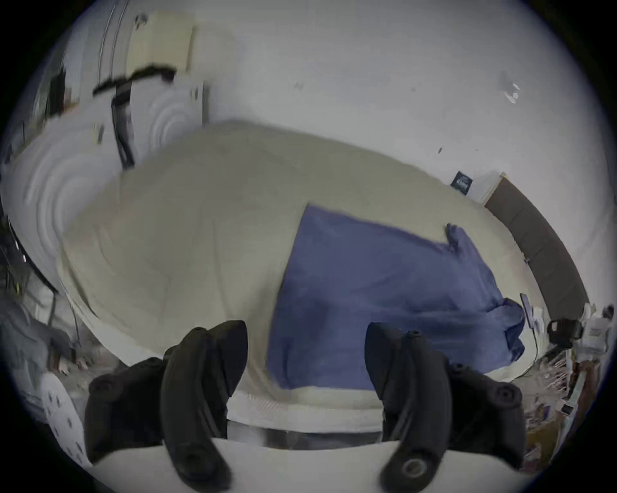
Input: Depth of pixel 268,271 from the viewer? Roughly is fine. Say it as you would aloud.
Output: twenty-nine centimetres
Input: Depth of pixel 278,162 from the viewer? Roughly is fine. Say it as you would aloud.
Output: fifty-five centimetres
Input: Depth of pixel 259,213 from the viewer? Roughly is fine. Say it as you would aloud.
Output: thirty-seven centimetres
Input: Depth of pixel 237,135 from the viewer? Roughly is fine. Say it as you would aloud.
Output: seventy-one centimetres
